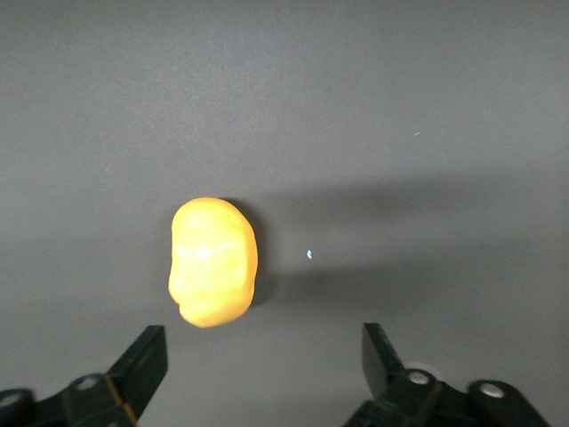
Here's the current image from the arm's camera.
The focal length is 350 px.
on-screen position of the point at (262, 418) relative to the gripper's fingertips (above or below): below
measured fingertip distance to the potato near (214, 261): 8.8 cm
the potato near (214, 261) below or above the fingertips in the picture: above
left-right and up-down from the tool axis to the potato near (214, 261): left 3.9 cm, then up 2.5 cm
